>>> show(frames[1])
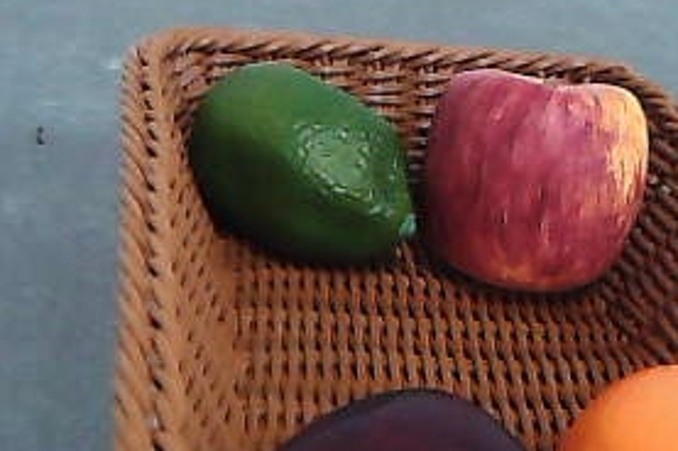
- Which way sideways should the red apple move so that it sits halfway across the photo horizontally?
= left
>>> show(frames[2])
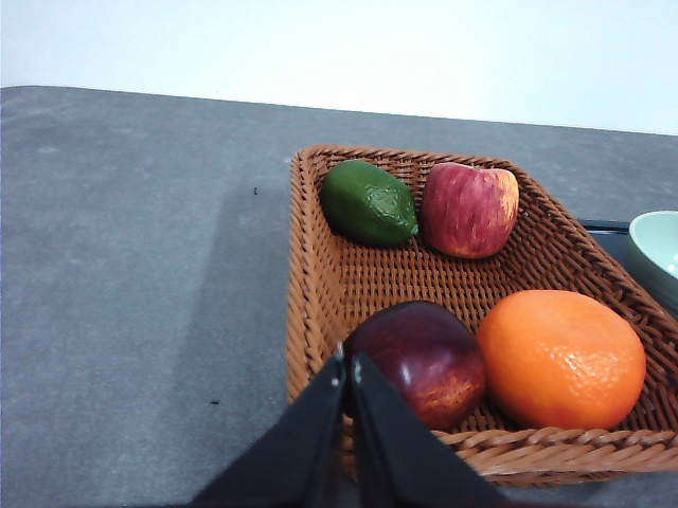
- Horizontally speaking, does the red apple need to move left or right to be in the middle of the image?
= left
